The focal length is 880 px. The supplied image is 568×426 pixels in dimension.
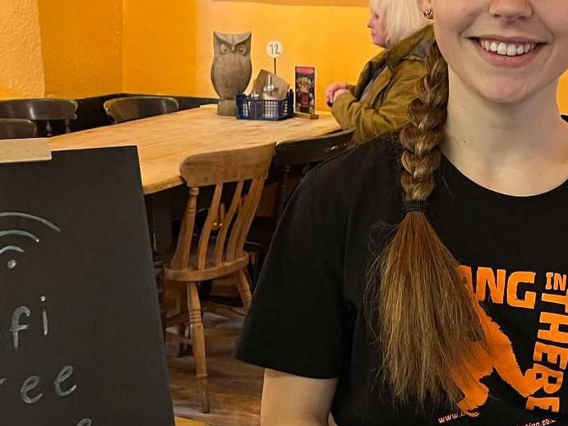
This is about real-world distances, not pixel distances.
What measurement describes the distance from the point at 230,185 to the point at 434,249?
2077 millimetres

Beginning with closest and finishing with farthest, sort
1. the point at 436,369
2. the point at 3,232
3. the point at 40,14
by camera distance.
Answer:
the point at 3,232, the point at 436,369, the point at 40,14

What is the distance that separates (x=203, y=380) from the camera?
2.94 m

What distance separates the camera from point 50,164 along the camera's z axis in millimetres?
834

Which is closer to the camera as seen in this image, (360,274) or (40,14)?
(360,274)

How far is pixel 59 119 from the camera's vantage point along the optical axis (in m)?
4.08

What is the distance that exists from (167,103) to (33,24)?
742 mm

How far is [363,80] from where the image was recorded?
10.7 feet

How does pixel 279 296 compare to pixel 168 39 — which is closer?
pixel 279 296

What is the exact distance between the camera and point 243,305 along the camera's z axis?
3514mm

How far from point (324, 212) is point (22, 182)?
1.54 feet

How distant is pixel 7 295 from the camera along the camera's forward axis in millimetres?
810

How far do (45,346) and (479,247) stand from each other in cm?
56

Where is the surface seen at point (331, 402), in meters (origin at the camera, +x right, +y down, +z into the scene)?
(0.07, 0.26, 1.24)

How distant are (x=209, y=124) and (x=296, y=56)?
79 cm

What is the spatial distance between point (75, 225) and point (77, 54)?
387 cm

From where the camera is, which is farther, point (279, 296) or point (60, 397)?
point (279, 296)

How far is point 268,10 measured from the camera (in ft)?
14.5

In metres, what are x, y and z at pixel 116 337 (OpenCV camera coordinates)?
(-0.16, 0.12, 0.85)

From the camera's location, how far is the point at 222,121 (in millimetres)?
3949

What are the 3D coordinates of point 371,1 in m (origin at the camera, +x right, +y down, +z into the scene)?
(0.34, -0.81, 3.31)

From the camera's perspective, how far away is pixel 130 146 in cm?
84

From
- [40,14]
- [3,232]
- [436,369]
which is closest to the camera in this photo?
[3,232]
